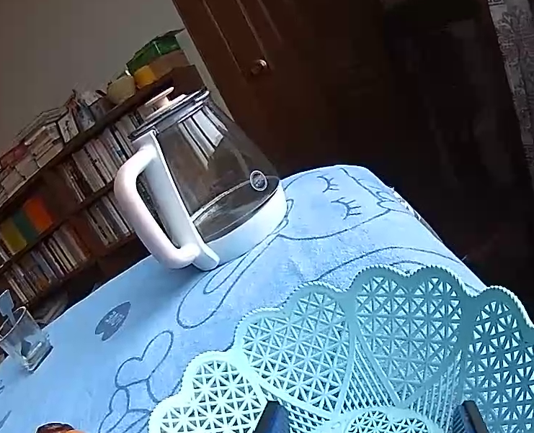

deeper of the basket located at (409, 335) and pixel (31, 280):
Pixel (31, 280)
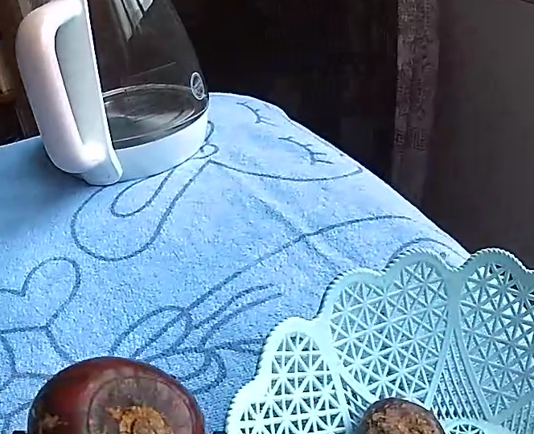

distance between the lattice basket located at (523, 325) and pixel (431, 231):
0.12 m
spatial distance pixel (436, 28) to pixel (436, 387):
0.94 m
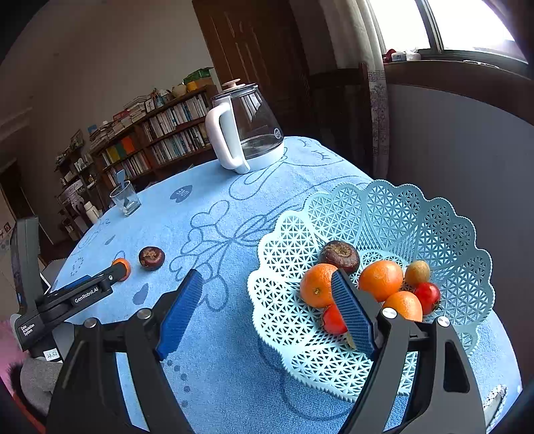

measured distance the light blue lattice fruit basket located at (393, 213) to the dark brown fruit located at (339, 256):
0.09 m
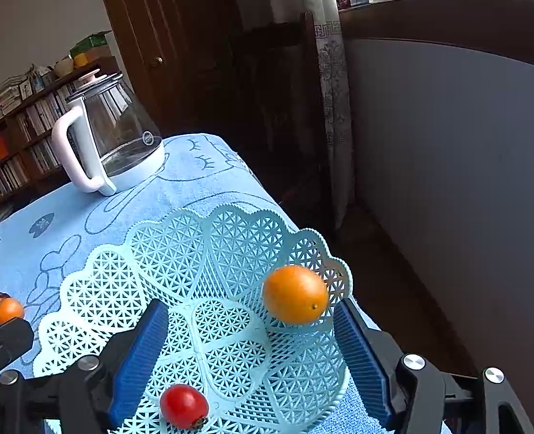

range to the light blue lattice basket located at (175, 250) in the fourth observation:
0.25 m
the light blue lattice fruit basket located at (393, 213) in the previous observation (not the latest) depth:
0.20 m
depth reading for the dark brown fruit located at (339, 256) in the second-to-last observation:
0.18 m
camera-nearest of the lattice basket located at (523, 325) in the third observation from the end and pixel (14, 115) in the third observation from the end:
The lattice basket located at (523, 325) in the third observation from the end
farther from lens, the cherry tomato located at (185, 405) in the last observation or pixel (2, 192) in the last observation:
Pixel (2, 192) in the last observation
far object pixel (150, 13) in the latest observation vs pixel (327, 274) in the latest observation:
Pixel (150, 13) in the latest observation
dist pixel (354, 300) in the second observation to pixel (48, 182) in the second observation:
0.32 m
